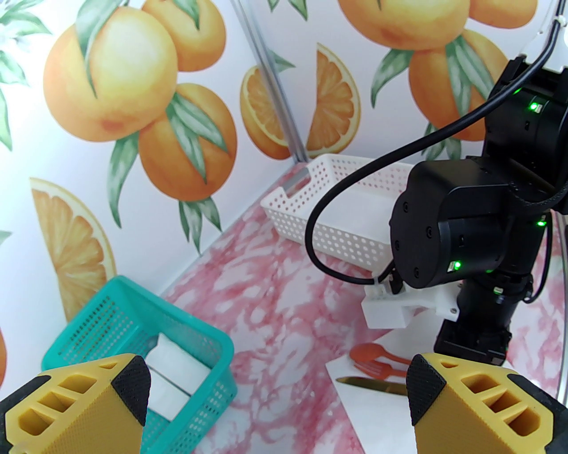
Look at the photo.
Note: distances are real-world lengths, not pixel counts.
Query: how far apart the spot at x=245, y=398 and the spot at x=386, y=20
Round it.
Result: My estimate is 75 cm.
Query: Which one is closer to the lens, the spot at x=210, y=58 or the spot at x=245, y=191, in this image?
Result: the spot at x=210, y=58
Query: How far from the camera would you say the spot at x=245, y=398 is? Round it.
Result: Approximately 35 cm.
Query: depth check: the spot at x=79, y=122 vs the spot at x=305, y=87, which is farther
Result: The spot at x=305, y=87, by depth.
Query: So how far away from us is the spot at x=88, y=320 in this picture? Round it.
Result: 45 cm from the camera.
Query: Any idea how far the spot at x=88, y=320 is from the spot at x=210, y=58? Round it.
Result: Around 63 cm.
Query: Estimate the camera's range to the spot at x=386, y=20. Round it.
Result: Somewhere near 50 cm.
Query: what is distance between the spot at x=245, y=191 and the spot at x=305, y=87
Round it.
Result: About 33 cm, straight-line.
